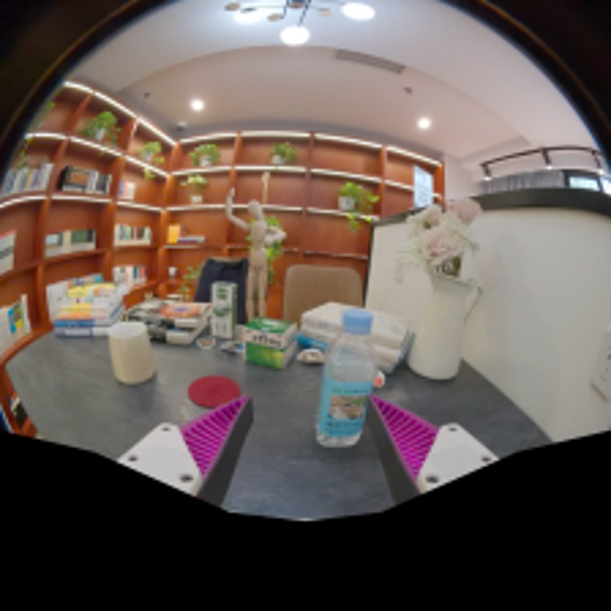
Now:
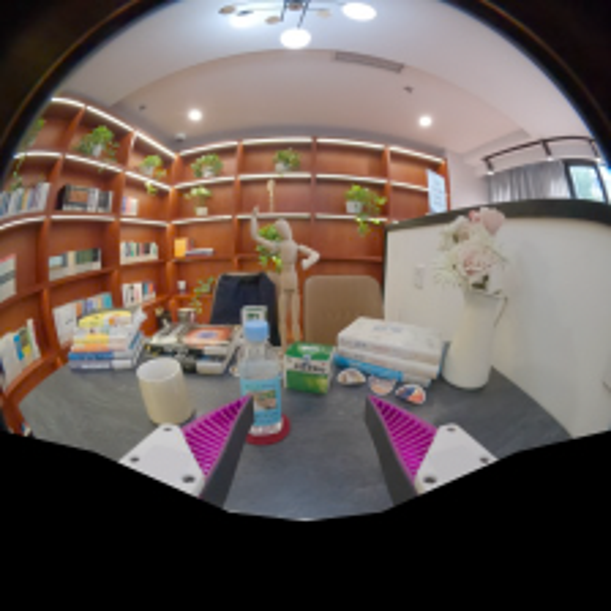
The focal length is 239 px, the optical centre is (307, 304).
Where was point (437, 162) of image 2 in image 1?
[434, 165]
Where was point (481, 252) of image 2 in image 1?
[447, 236]
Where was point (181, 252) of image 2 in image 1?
[174, 238]
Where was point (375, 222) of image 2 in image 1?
[366, 219]
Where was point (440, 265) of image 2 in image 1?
[405, 249]
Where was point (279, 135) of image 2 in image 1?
[278, 128]
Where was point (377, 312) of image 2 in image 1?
[357, 304]
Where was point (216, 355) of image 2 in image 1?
[185, 327]
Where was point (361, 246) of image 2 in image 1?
[351, 243]
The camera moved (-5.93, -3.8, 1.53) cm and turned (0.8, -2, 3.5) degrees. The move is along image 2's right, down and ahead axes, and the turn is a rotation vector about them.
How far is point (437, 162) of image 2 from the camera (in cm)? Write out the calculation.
Same point in image 1: (434, 165)
Lens distortion: too large to triangulate
Estimated depth ~ 212.7 cm
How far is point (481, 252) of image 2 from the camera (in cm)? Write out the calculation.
Same point in image 1: (447, 236)
Lens distortion: too large to triangulate
Estimated depth ~ 33.3 cm
